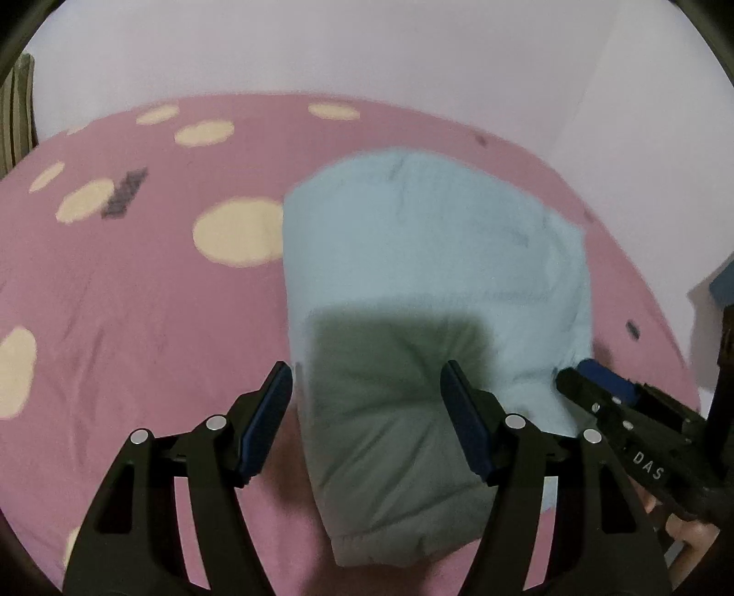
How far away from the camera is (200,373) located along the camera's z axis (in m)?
0.145

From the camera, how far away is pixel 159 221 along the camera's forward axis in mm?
208

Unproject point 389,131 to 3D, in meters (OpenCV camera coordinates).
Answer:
(0.039, -0.291, 0.444)

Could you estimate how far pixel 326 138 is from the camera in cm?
37.4

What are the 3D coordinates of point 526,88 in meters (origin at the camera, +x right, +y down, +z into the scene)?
(0.452, -0.587, 0.550)

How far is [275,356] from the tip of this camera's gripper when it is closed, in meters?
0.065

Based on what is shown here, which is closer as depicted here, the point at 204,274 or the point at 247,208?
the point at 204,274

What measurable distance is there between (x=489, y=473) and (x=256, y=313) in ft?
0.541

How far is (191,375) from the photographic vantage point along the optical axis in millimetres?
142

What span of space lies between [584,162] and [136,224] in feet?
3.584

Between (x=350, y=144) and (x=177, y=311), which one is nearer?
(x=177, y=311)

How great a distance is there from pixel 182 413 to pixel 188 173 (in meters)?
0.271

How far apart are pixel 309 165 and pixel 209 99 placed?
41.5cm

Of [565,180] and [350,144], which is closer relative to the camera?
[350,144]

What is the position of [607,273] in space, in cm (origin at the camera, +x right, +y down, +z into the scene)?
(41.0, -3.9, 35.7)

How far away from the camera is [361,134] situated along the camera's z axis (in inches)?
16.14

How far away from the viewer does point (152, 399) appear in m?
0.125

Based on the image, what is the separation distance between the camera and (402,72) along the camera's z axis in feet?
1.727

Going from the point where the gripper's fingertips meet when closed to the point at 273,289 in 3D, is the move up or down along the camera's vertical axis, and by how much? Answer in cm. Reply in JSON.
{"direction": "up", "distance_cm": 3.9}

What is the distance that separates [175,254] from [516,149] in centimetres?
86.6

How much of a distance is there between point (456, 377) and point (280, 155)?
332 mm

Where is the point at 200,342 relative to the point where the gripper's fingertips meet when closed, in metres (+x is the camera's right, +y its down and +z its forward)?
(-0.105, -0.005, 0.026)

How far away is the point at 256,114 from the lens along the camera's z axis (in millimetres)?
401

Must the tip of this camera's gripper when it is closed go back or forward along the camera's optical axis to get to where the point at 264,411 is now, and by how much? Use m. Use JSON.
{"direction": "back", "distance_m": 0.050}

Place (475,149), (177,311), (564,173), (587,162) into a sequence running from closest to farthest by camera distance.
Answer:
(177,311) → (475,149) → (587,162) → (564,173)

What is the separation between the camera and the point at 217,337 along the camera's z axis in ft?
0.533

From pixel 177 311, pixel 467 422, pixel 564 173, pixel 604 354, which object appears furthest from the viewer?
pixel 564 173
